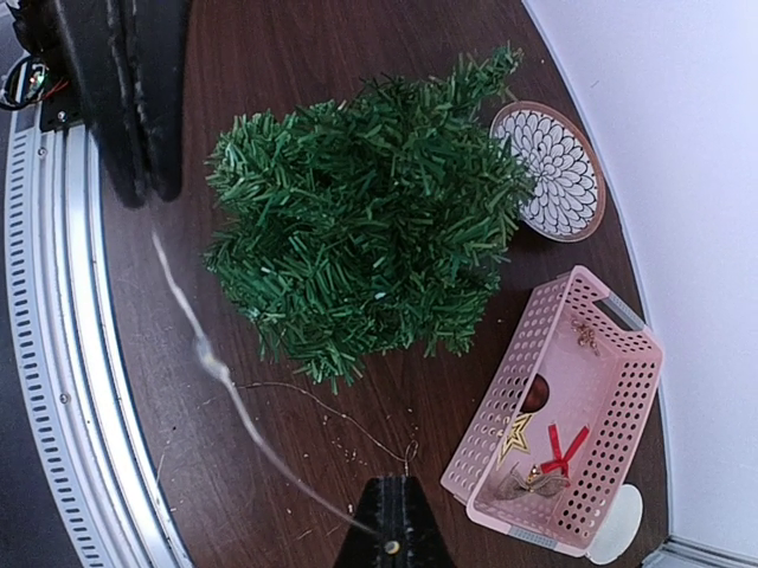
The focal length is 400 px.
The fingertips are 308 mm off the table.
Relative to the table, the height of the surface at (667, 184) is 95 mm.
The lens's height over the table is 402 mm.
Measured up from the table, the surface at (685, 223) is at 104 mm.
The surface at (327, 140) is 268 mm above the table.
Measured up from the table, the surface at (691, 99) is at 192 mm.
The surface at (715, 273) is 133 mm above the table.
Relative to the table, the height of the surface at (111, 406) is 0 mm.
